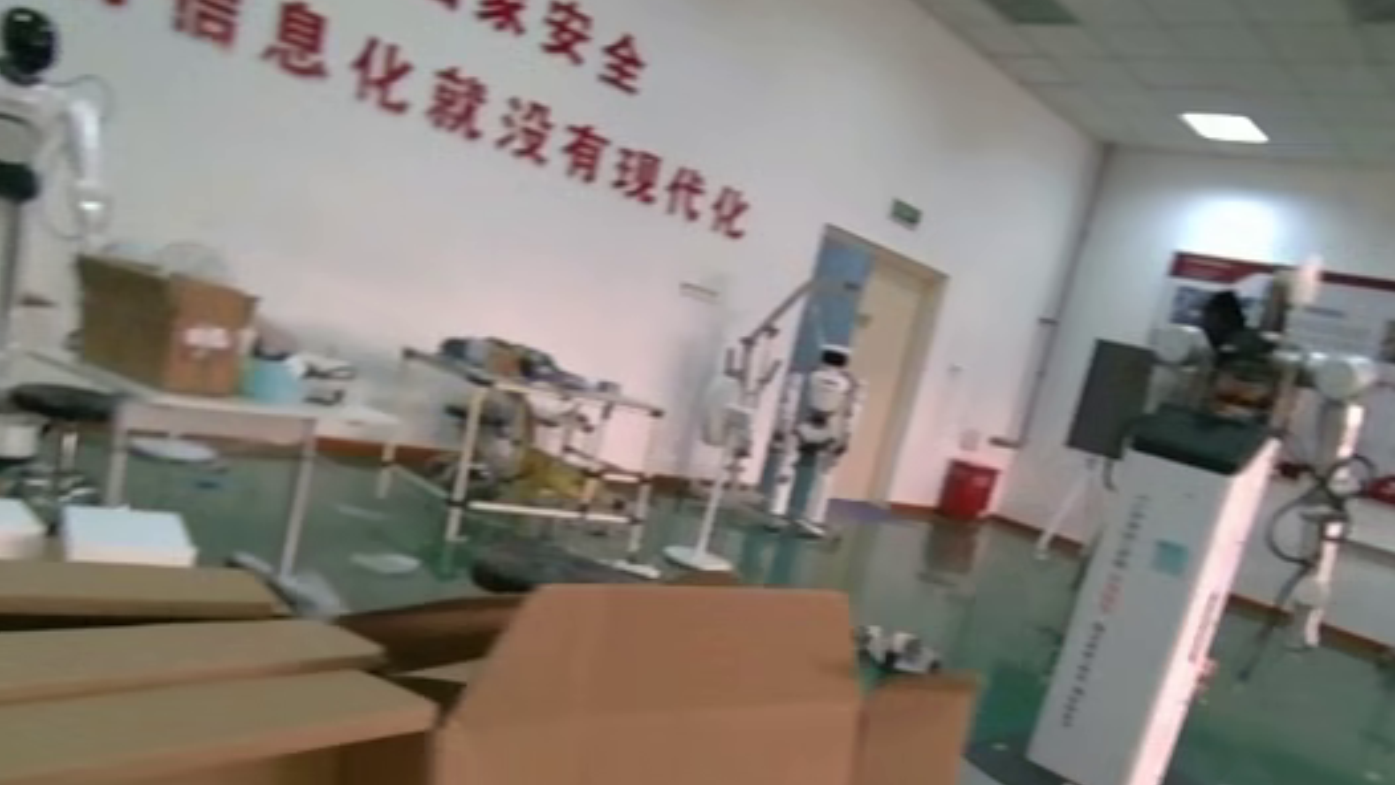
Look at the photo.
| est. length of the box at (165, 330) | 0.4 metres |
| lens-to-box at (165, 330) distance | 2.5 metres |
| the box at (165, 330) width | 0.3 metres |
